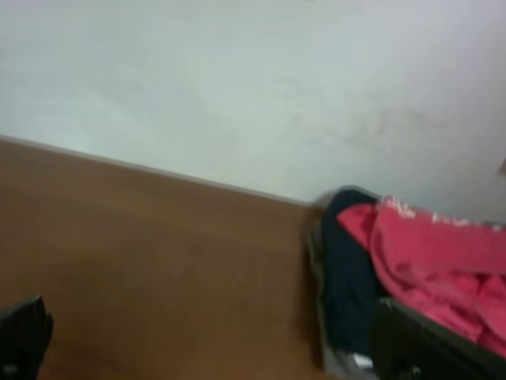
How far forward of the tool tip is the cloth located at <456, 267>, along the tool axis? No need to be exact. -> Roughly 24 centimeters.
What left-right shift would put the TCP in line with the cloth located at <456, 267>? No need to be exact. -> 27 centimeters right.
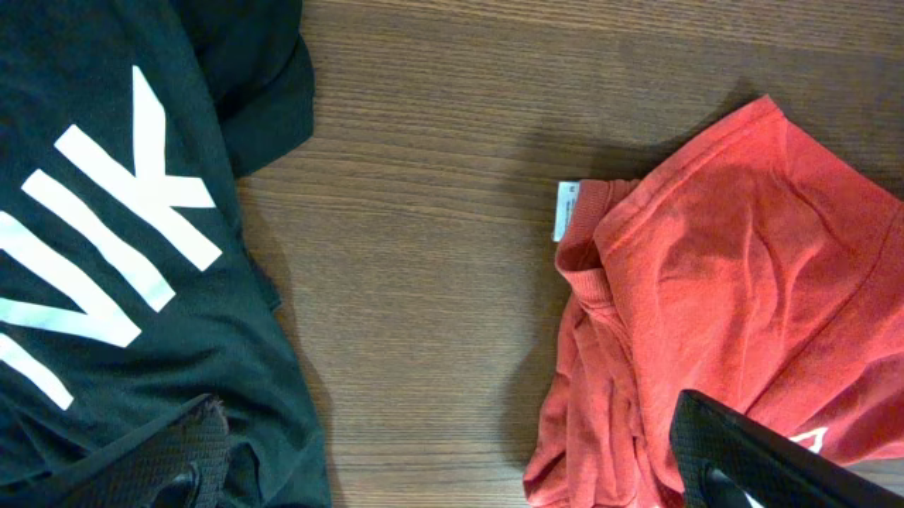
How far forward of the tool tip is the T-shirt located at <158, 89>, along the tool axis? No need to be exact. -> Roughly 15 centimeters.
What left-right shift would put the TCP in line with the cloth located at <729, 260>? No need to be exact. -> 15 centimeters right.
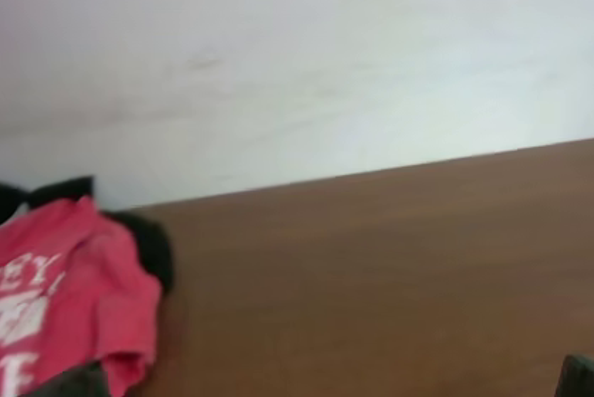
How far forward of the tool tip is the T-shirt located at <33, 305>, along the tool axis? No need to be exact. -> Roughly 23 centimeters.
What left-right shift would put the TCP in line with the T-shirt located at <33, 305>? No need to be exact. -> 24 centimeters left.
